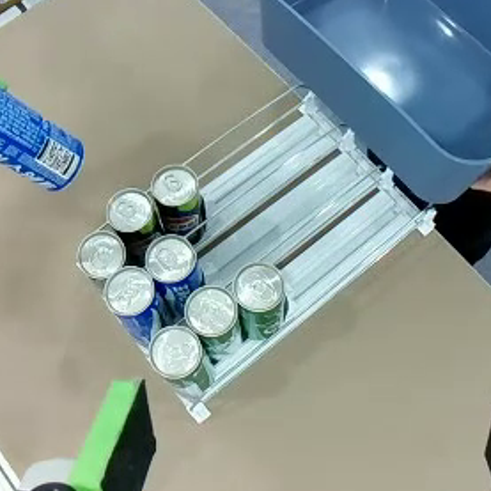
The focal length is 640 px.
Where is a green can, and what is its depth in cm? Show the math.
Location: (259, 286)
Edge pixels: (238, 306), (285, 296)
Size in the image = √((285 - 238)² + (306 - 296)²) = 48 px
True size ≈ 4.7 cm
Depth = focal length · true size / size in the image = 640 · 4.7 / 48 = 62.7 cm
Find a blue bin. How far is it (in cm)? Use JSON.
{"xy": [412, 41], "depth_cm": 67.2}
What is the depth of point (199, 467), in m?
0.677
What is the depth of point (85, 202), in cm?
80.0
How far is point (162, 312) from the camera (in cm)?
66.5
